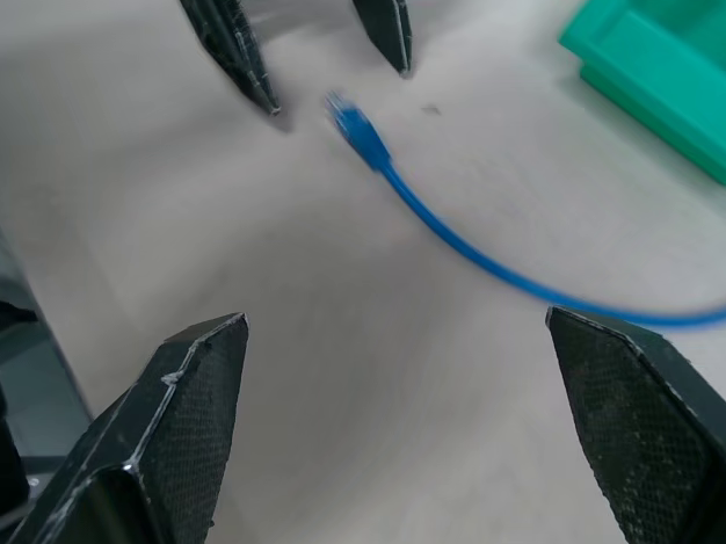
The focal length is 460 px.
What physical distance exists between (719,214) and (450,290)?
0.447 feet

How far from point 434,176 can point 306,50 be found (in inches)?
3.45

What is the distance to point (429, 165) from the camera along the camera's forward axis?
197 millimetres

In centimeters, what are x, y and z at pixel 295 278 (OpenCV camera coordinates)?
(-2.5, 0.3, 16.6)

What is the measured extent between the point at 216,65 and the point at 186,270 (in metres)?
0.099

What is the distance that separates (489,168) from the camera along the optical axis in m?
0.201

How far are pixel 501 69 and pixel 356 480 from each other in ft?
0.659

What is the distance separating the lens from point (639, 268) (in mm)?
188

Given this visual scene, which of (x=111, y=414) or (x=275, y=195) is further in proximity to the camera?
(x=275, y=195)

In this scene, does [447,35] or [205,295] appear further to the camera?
[447,35]

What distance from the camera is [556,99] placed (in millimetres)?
224

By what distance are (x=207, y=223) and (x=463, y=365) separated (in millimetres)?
107

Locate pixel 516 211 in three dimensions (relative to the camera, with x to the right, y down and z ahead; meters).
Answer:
(0.065, -0.025, 0.193)

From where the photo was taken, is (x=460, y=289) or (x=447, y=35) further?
(x=447, y=35)

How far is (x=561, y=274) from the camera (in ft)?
0.597

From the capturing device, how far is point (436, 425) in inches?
5.93

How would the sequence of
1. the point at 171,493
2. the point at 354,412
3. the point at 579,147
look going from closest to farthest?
the point at 171,493 < the point at 354,412 < the point at 579,147

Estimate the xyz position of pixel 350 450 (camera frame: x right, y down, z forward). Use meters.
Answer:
(-0.004, 0.056, 0.143)

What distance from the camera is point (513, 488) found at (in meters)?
0.143

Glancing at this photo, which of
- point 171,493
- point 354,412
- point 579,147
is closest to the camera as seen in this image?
point 171,493

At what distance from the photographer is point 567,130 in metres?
0.216

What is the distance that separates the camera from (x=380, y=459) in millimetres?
144

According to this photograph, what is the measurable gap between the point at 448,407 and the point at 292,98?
0.144 metres
